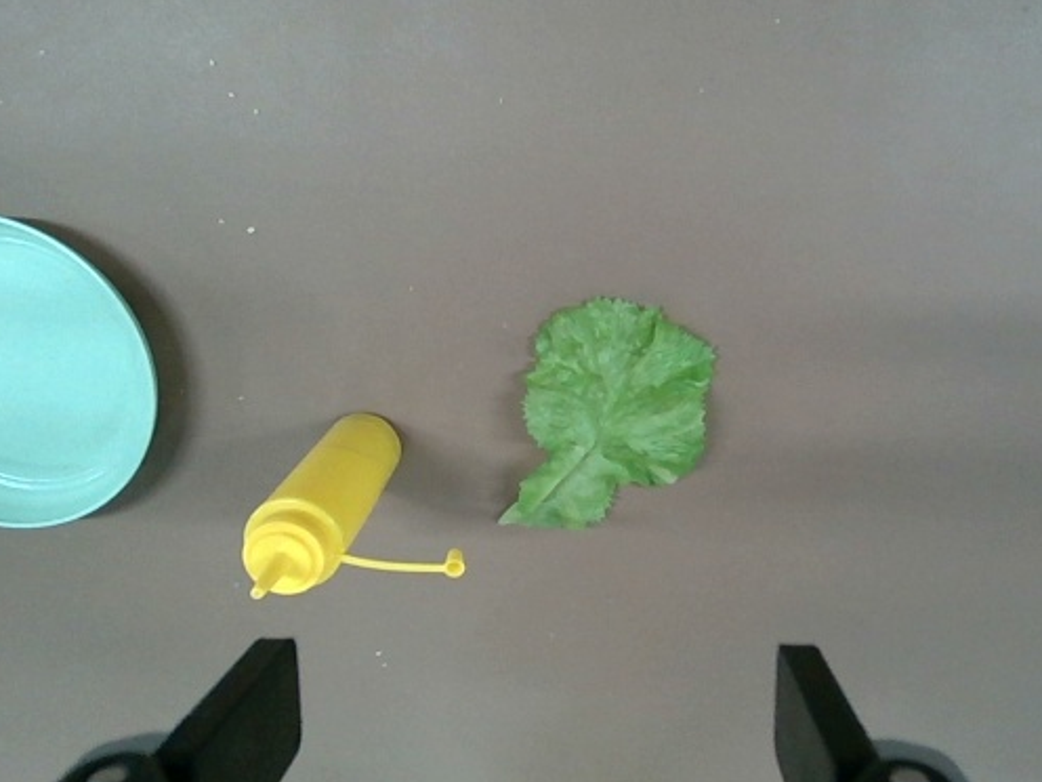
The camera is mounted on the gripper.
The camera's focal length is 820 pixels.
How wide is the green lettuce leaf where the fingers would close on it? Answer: My estimate is 11.1 cm.
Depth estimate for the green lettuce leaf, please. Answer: 49.7 cm.
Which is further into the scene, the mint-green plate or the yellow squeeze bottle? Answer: The mint-green plate.
